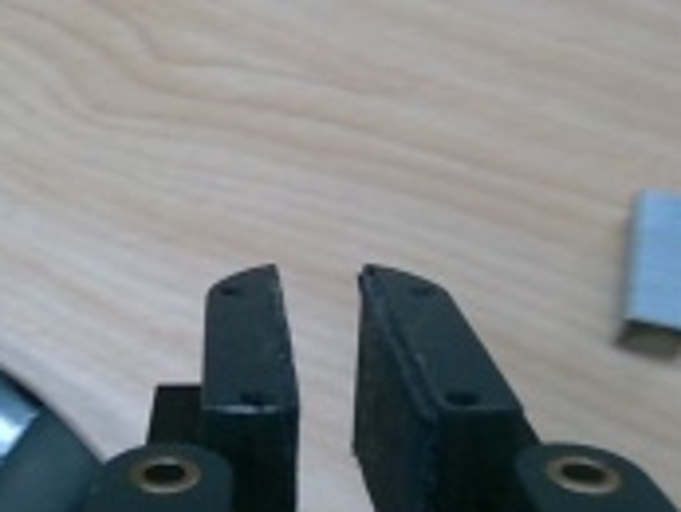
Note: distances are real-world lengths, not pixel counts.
What's the distance between the spot at pixel x=41, y=139 and the spot at pixel x=131, y=124? Tell me briefly.
It comes to 2.4 centimeters.
What's the distance between the spot at pixel x=431, y=372 and the spot at pixel x=316, y=194? Tell me briefly.
It comes to 12.7 centimeters.
What's the distance between the spot at pixel x=478, y=427 and the spot at pixel x=312, y=478? Tell me briefly.
It comes to 9.0 centimeters.
distance camera the spot at pixel x=316, y=194
Tell me briefly.
20.4 centimeters from the camera.
Taking the spot at pixel x=478, y=427 as the reference, how far behind it is the spot at pixel x=131, y=124 in depth? Tell me briefly.
The spot at pixel x=131, y=124 is farther by 14.5 centimeters.
